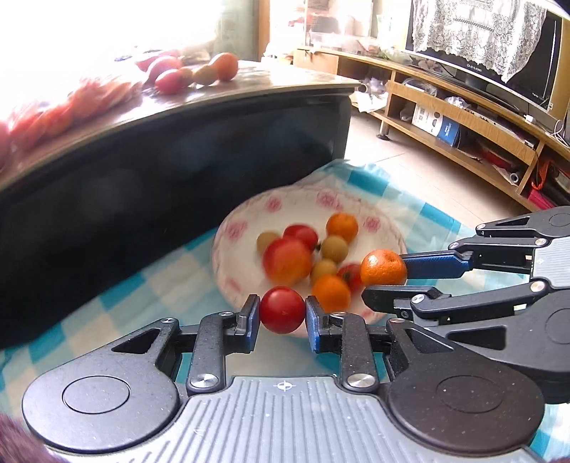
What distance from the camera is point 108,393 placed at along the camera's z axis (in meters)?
0.044

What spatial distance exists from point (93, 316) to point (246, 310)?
0.657 ft

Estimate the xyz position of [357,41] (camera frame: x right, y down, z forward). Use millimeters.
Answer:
(393, -1058, 1086)

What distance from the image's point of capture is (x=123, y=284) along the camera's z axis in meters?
0.243

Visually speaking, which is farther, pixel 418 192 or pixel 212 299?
pixel 418 192

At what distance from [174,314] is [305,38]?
1792 millimetres

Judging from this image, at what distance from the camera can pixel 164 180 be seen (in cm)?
23.3

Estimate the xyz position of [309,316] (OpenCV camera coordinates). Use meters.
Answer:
(0.013, 0.038, 0.128)

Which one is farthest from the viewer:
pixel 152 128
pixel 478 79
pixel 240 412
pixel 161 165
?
pixel 478 79

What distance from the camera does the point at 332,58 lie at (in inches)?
49.34

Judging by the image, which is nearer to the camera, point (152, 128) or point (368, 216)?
point (152, 128)

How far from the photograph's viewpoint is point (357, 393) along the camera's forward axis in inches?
2.03

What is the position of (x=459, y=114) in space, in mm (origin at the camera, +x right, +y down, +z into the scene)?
(674, -483, 771)

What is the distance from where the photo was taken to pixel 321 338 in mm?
101

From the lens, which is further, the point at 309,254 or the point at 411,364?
the point at 309,254

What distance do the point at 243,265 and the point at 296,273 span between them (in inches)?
2.24

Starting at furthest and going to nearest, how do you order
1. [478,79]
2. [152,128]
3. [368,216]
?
[478,79] > [368,216] > [152,128]

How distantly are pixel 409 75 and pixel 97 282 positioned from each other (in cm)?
126.1

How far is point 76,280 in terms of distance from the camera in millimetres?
208

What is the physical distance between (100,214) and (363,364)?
0.801 ft

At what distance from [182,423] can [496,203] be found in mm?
1260

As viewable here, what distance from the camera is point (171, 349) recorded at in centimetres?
8.1

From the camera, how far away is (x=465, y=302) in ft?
0.312
